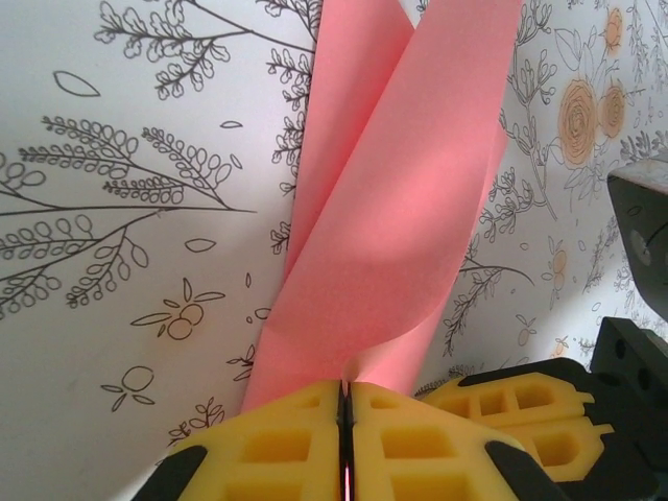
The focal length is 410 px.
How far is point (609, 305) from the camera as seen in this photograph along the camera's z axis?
24.1 centimetres

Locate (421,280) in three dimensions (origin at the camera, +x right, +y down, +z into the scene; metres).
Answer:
(0.023, 0.008, 0.110)

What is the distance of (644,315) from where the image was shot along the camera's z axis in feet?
0.929

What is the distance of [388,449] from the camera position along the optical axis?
0.070m

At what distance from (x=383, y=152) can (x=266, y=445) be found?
0.070 meters

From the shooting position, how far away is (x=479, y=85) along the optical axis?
4.00 inches

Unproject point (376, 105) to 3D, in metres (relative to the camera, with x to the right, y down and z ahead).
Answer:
(0.010, -0.039, 0.108)

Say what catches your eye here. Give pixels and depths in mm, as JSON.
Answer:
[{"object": "thin salmon-pink paper sheet", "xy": [397, 209], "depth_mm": 104}]

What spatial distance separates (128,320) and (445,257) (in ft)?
0.257

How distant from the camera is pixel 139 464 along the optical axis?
0.087 m

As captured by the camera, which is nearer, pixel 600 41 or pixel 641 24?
pixel 600 41

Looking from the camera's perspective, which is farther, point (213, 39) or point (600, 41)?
point (600, 41)

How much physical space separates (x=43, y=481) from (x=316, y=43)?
0.363 ft

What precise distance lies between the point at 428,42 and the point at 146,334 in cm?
9.4

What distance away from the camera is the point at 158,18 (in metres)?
0.079

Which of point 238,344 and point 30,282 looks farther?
point 238,344

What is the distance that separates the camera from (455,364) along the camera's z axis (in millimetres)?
153

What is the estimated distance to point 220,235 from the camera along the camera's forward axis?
92 mm
